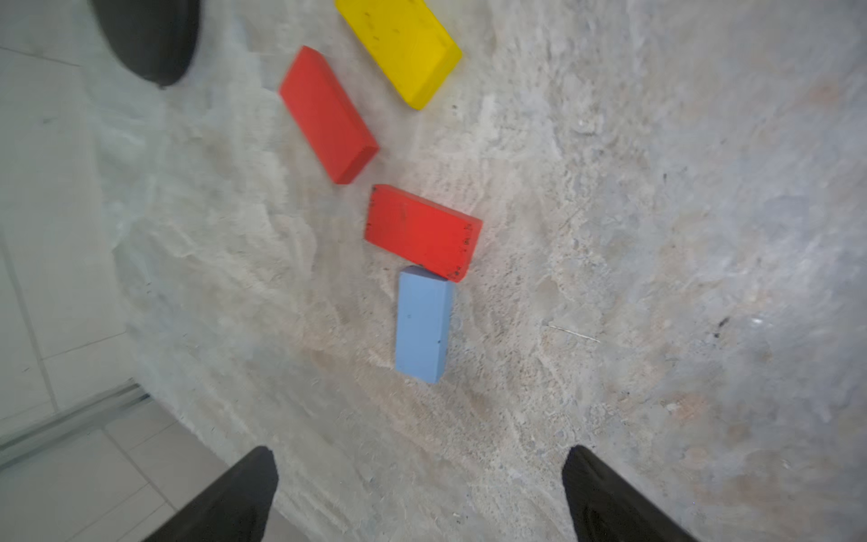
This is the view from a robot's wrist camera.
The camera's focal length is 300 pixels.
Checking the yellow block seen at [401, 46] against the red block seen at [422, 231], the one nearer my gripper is the red block.
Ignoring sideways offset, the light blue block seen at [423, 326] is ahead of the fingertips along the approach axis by 77 millimeters.
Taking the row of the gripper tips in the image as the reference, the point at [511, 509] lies below it.
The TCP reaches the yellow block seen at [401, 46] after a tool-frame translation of 9 millimeters left, 115 millimeters up and 98 millimeters forward.
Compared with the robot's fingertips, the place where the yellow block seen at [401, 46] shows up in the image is higher.
